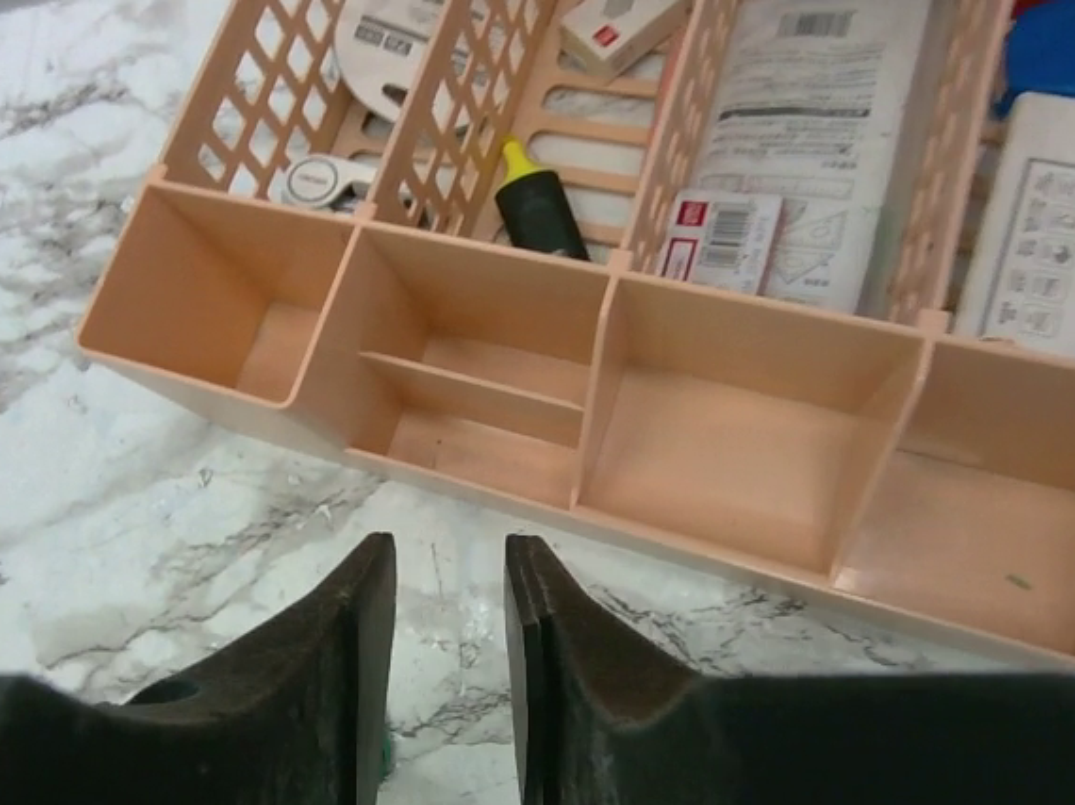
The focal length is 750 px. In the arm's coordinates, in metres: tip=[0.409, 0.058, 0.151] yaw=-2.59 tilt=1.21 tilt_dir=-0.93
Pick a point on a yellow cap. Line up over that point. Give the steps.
Yellow cap: pixel (521, 164)
Where the gripper would land: (542, 616)
Offset right in the image: about 0.003 m
Offset up in the image: about 0.177 m
Image right, in the arm's axes = (cos(yaw), sin(yaw)) = (cos(-2.59), sin(-2.59)) = (-0.852, -0.524)
Image up, in the arm's axes = (-sin(yaw), cos(yaw)) = (0.524, -0.852)
Move = offset right * image right + offset up * image up = 0.003 * (-0.852, -0.524) + 0.177 * (0.524, -0.852) = (0.090, -0.152) m
New position = tip + move = (0.409, 0.058) + (0.090, -0.152) = (0.499, -0.094) m
Distance to move = sqrt(0.090^2 + (-0.152)^2) = 0.177 m
Lined up already (within 0.02 m)? 0.177 >= 0.02, so no
